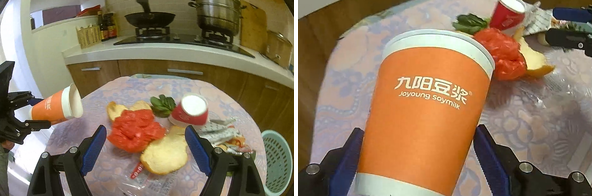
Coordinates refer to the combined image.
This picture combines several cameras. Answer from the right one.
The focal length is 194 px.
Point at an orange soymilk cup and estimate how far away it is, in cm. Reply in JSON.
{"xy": [425, 115], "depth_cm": 9.4}
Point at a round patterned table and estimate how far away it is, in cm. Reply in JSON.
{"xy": [562, 134], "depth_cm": 20.3}
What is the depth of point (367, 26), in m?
0.35
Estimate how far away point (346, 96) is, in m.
0.26
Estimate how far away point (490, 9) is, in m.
0.40
